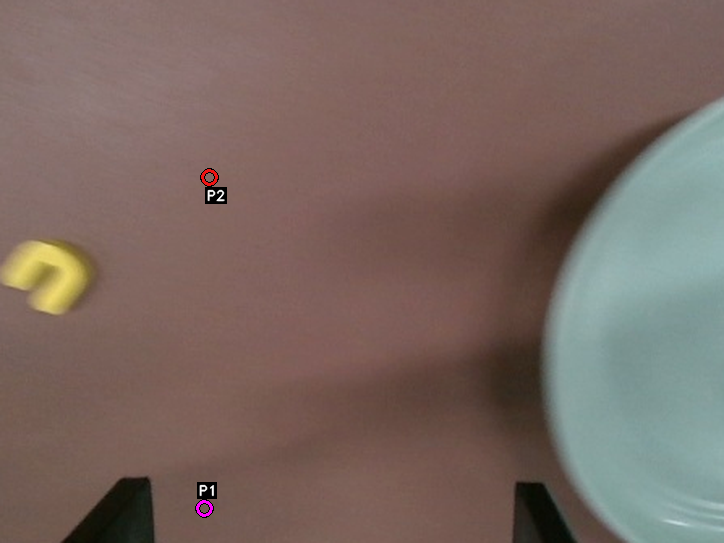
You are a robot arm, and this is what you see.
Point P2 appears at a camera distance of 23.8 centimeters.
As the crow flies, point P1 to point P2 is 14.0 centimeters.
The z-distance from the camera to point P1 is 26.8 centimeters.
